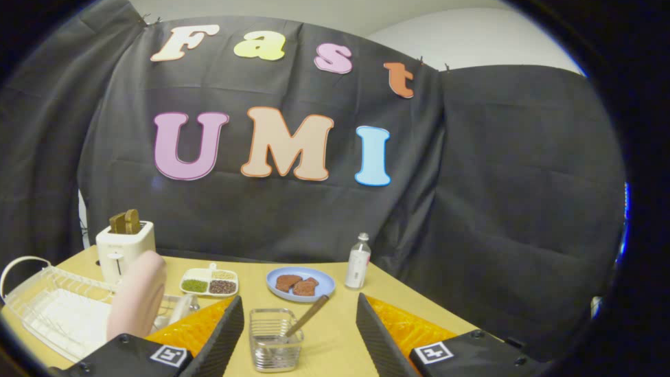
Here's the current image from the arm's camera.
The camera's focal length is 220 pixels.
Operator: What's the depth to point (201, 323)?
[A] 8 cm
[B] 16 cm
Robot: A
Operator: Which of these is closer to the viewer: point (307, 230) or point (211, 266)?
[A] point (307, 230)
[B] point (211, 266)
Robot: B
Operator: camera distance: point (304, 134) less than point (196, 277)?
[A] Yes
[B] No
Robot: B
Operator: How far into the scene is point (226, 231), counting from the camera?
[A] 80 cm
[B] 54 cm
Robot: A
Operator: does point (226, 235) exceed 40 cm in distance from the camera
[A] Yes
[B] No
Robot: A
